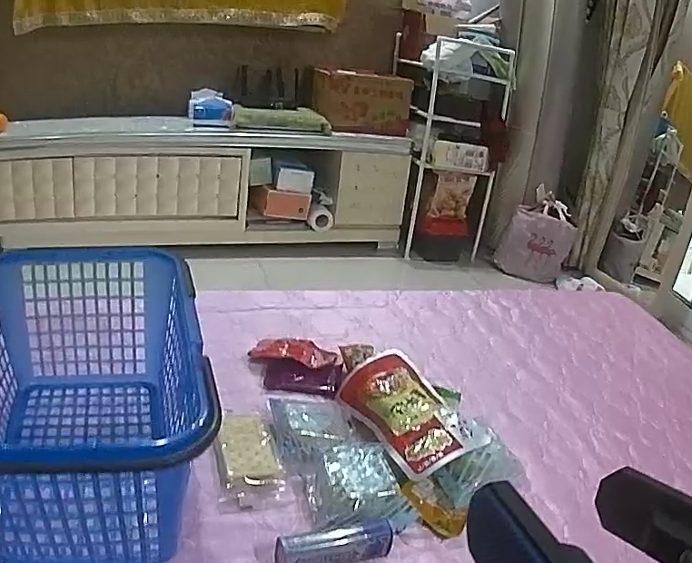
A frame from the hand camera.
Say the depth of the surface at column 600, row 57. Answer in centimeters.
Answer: approximately 183.7 cm
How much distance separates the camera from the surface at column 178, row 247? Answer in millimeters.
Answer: approximately 1709 mm
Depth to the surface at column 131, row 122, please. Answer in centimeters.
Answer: approximately 160.8 cm
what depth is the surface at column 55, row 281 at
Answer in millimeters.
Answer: approximately 407 mm
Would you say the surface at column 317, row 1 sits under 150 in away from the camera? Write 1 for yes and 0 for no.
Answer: 1
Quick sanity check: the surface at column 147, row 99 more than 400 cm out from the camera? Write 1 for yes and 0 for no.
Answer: 0
